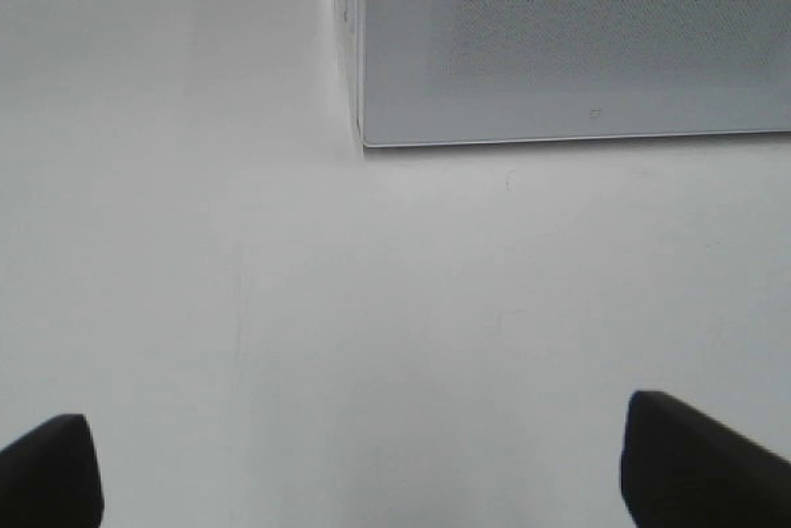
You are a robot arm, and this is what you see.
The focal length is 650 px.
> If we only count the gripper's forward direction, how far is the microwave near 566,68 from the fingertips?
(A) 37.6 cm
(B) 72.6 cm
A
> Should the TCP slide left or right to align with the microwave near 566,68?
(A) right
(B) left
A
